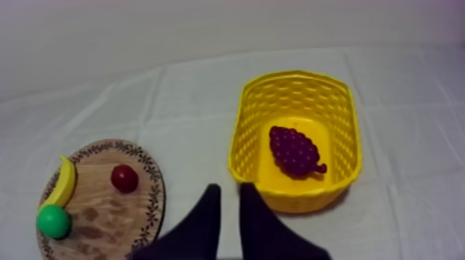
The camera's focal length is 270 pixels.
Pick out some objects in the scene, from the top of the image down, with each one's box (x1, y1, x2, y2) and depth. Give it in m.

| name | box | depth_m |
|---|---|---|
| yellow basket | [228, 71, 362, 213] | 0.476 |
| purple grape bunch | [269, 126, 327, 177] | 0.414 |
| round wooden board | [37, 139, 165, 260] | 0.416 |
| yellow toy banana | [37, 156, 76, 214] | 0.437 |
| red ball | [111, 165, 138, 194] | 0.430 |
| green ball | [37, 205, 71, 239] | 0.376 |

